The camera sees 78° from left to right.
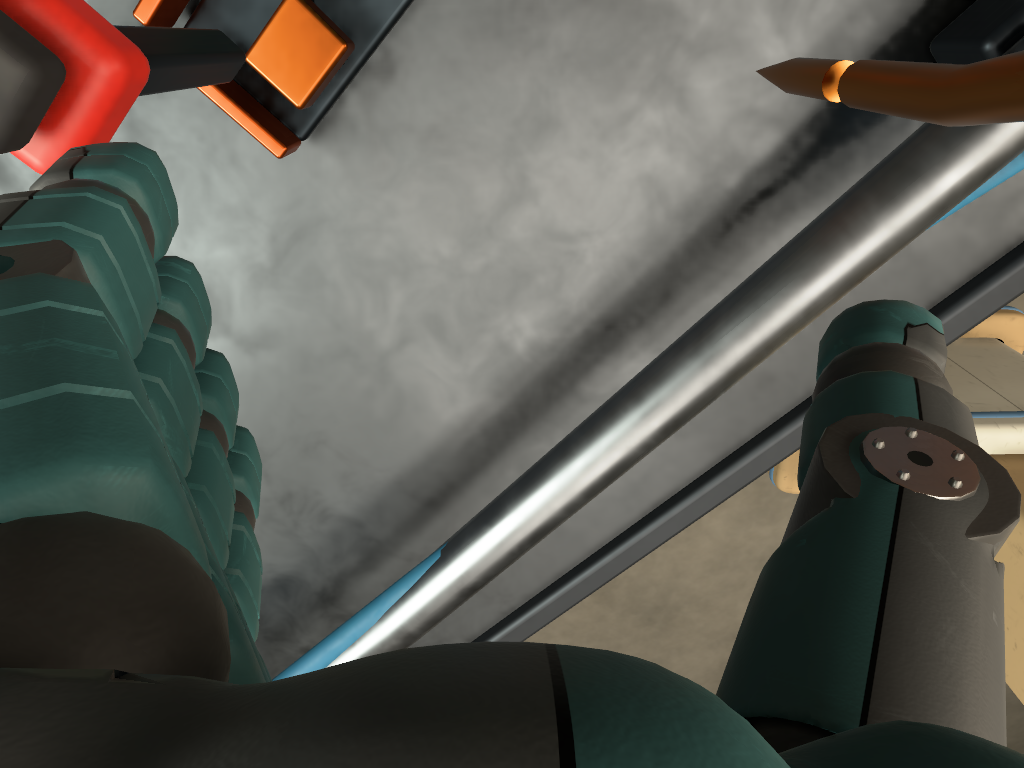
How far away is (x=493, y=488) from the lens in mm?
681

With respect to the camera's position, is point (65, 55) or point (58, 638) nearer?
point (58, 638)

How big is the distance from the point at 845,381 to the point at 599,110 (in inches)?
16.64

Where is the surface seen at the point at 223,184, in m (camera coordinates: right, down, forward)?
(-0.242, -0.167, 0.526)

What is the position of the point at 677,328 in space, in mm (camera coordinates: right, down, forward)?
(156, -52, 591)

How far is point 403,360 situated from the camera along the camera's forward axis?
606 mm

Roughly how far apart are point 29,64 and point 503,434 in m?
0.512

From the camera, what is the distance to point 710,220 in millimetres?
543

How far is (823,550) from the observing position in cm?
9.7

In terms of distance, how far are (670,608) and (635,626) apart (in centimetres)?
12.4

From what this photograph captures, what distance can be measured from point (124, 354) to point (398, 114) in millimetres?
475

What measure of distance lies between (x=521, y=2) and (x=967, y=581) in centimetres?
49.0

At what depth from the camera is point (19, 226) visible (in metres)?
0.098

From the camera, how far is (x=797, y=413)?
624 millimetres

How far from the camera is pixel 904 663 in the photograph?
0.079 metres

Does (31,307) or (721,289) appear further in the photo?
(721,289)

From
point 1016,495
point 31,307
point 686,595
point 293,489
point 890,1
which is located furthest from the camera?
point 686,595

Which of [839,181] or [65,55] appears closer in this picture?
[65,55]

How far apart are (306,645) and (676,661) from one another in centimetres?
152.9

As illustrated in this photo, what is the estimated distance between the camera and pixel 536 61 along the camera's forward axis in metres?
0.483

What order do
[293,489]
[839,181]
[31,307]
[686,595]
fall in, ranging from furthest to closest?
[686,595]
[293,489]
[839,181]
[31,307]

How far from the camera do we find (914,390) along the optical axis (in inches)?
5.06

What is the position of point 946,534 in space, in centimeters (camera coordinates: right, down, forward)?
(6.7, 2.3, 9.6)
